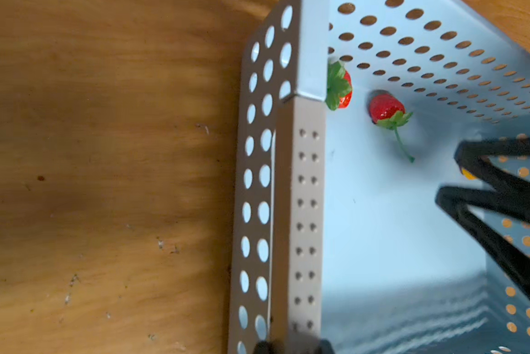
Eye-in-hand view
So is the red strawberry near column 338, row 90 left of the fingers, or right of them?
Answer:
Right!
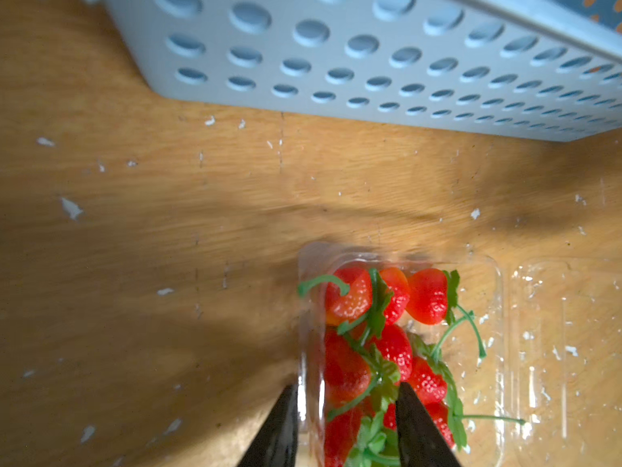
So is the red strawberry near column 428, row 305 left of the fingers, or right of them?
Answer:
Right!
